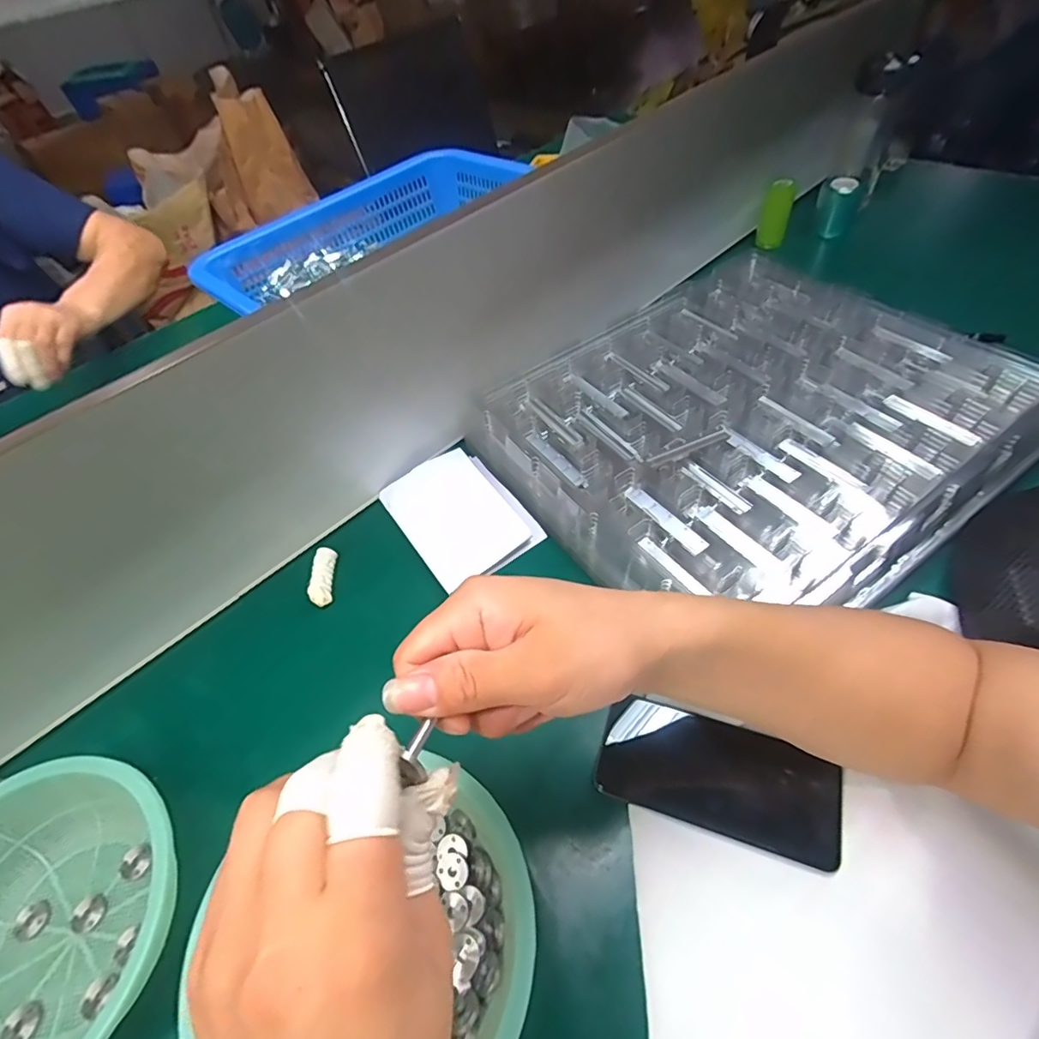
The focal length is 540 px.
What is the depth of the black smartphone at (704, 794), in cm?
36.3
